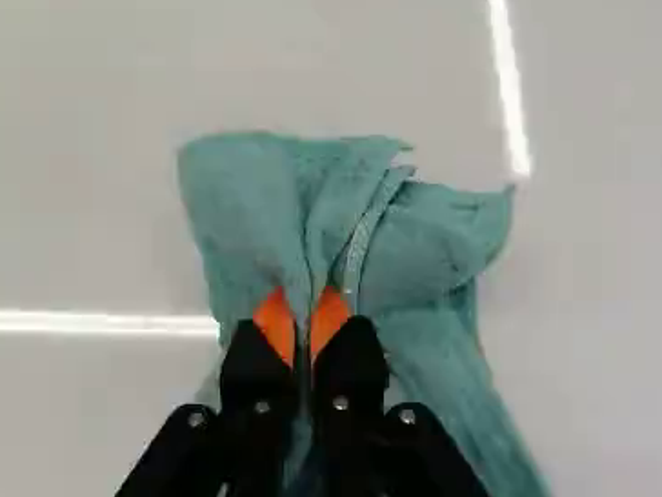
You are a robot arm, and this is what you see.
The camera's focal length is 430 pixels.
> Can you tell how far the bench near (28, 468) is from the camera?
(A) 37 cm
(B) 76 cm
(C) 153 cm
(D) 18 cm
(D) 18 cm
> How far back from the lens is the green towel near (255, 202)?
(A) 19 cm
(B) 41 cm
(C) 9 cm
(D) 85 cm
(A) 19 cm
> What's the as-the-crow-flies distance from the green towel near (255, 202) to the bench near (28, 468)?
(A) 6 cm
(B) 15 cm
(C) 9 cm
(B) 15 cm
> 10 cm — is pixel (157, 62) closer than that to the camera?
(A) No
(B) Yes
(A) No
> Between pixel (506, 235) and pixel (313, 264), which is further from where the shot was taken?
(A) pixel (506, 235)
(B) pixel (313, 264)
(A) pixel (506, 235)
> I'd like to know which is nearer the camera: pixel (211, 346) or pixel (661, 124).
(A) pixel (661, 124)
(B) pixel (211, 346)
(B) pixel (211, 346)
